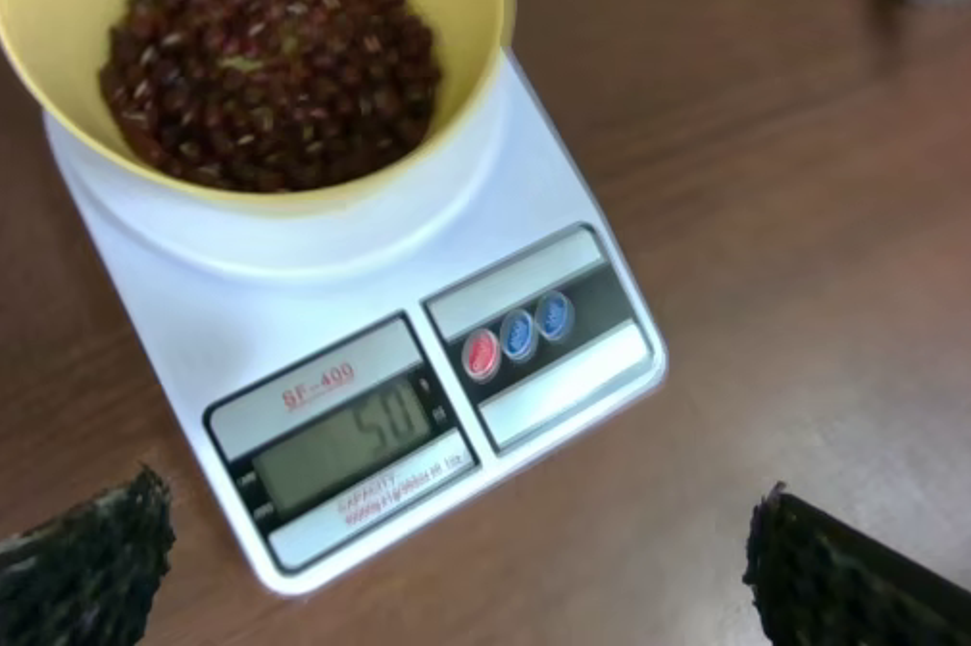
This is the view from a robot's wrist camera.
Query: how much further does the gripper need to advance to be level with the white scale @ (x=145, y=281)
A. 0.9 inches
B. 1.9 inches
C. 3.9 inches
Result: C.
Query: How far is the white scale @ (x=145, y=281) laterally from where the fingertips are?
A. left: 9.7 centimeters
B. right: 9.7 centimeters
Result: A.
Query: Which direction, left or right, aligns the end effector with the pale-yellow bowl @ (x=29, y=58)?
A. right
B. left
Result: B.
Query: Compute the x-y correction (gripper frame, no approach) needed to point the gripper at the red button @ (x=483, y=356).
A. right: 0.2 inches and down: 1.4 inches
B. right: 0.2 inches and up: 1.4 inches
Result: A.
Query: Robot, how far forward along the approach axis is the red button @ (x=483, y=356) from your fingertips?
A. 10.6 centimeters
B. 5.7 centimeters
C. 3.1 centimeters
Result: A.
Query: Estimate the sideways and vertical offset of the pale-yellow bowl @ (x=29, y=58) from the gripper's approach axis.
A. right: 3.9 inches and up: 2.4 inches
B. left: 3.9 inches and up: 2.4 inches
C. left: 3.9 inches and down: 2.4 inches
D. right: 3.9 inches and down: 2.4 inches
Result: B.
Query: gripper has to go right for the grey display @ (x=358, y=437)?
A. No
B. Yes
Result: A.
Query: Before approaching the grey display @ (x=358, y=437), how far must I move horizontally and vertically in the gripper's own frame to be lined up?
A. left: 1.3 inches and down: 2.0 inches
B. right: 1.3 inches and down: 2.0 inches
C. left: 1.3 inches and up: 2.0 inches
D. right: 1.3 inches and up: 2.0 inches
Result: A.
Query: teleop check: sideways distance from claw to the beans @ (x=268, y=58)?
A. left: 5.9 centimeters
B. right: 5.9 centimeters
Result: A.
